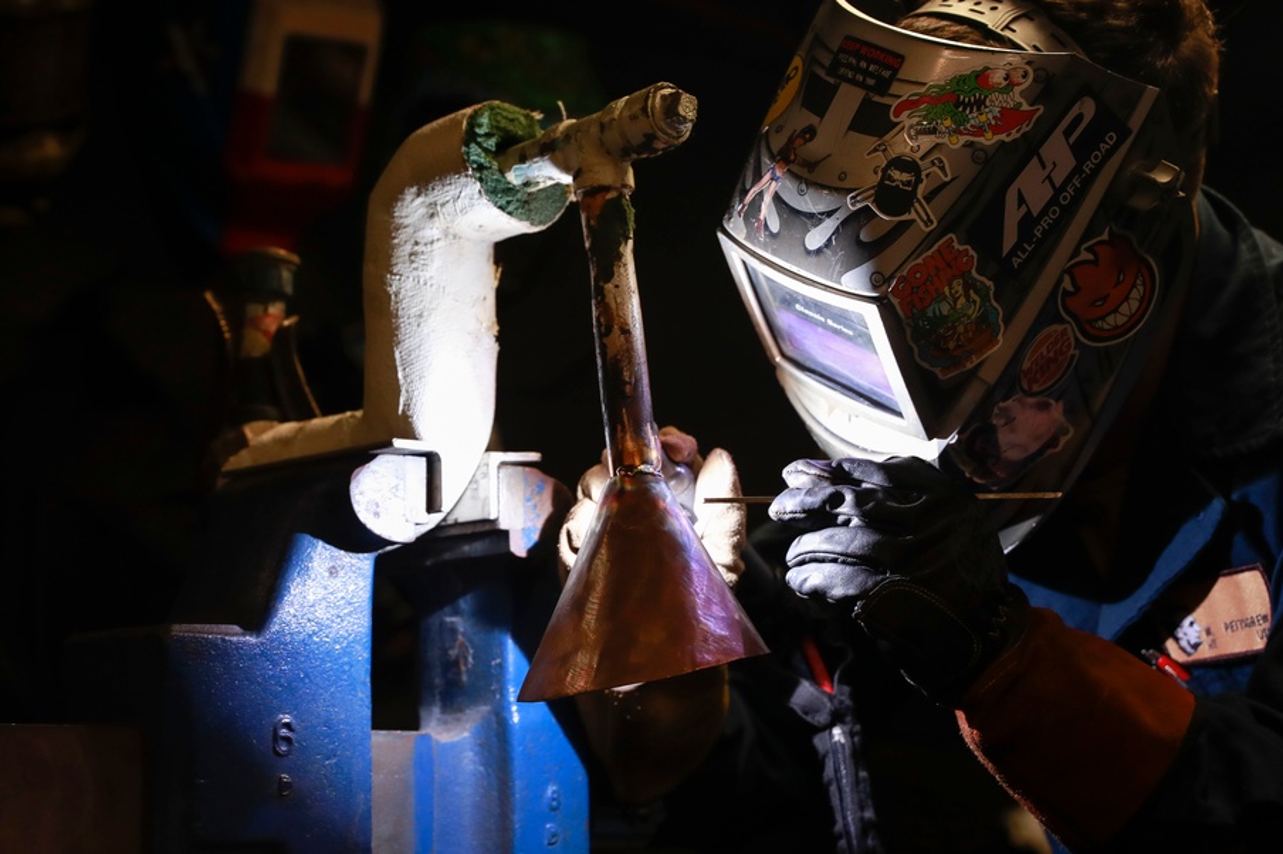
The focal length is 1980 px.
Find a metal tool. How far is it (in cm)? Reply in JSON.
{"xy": [637, 514], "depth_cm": 93.8}
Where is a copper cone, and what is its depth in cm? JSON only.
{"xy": [637, 600], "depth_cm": 90.5}
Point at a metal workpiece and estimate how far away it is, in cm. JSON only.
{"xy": [605, 142], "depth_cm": 97.1}
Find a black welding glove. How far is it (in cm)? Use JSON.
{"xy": [903, 565], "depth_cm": 105.3}
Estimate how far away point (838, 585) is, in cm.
106.1
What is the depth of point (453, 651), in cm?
111.7
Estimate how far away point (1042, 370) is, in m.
1.154
